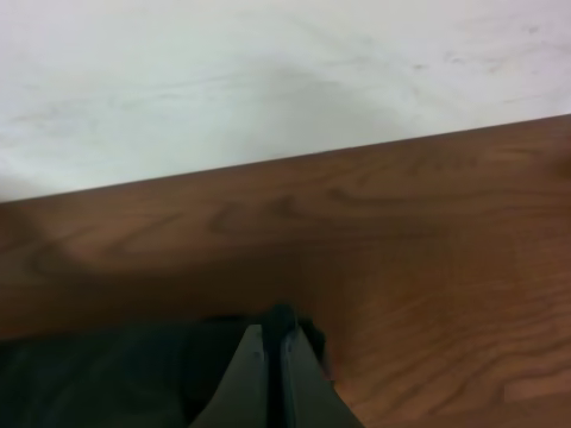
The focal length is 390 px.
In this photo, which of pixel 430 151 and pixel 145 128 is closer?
pixel 145 128

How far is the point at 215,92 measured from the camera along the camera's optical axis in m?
0.440

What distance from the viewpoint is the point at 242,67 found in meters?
0.417

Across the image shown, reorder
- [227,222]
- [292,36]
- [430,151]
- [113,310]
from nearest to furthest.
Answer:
[292,36]
[113,310]
[227,222]
[430,151]

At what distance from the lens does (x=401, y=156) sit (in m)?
0.557

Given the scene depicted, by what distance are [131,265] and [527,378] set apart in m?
0.464

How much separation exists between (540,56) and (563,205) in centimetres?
19.0

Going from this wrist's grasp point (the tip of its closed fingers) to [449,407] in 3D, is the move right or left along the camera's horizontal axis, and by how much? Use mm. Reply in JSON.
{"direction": "right", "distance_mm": 168}

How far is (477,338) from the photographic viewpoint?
0.426 m

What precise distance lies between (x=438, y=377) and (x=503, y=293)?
0.129m

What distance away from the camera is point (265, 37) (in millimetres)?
393

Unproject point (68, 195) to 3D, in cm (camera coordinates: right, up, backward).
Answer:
(-31.2, 2.7, -54.0)

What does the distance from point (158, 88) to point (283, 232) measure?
22.8cm

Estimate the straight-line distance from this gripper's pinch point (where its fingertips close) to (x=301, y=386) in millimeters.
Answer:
33

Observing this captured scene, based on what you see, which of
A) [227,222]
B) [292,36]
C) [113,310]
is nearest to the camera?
[292,36]

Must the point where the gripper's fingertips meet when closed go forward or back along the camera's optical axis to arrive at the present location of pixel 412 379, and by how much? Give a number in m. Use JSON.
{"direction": "forward", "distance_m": 0.312}

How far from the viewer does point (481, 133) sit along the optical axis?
1.881 feet

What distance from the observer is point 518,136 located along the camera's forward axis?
56.8 centimetres

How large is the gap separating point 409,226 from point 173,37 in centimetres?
35.2

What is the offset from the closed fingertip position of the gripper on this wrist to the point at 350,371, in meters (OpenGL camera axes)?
(0.072, -0.133, -0.319)

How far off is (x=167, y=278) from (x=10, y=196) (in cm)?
27.2

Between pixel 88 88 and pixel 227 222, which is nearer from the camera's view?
pixel 88 88

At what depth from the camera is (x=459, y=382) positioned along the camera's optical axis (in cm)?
40.5

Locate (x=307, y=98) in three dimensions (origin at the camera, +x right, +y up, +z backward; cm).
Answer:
(2.6, 14.2, -47.2)

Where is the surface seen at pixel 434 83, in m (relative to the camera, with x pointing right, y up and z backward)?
(0.187, 0.163, -0.488)

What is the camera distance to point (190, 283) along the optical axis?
46.9 cm

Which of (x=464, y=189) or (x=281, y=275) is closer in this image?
(x=281, y=275)
